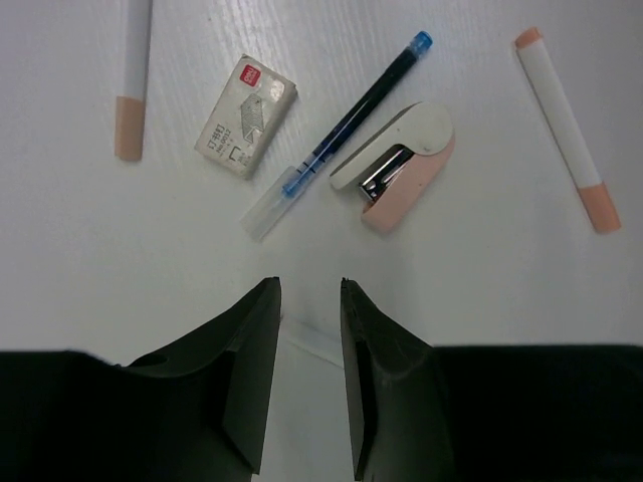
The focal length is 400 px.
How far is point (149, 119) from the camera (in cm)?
21.0
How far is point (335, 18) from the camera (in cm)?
20.5
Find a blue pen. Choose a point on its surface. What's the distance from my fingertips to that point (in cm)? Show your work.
Where the fingertips would meet: pixel (307, 290), depth ≈ 14.9 cm
Blue pen: pixel (291, 185), depth ≈ 21.3 cm
Ahead = object depth - fingertip depth = 21.3 - 14.9 = 6.4 cm
Right of the fingertips ≈ -1.1 cm
Down from the fingertips ≈ -4.9 cm
Straight-line distance = √(ahead² + right² + down²) = √(6.4² + (-1.1)² + (-4.9)²) = 8.1 cm
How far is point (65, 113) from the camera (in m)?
0.207
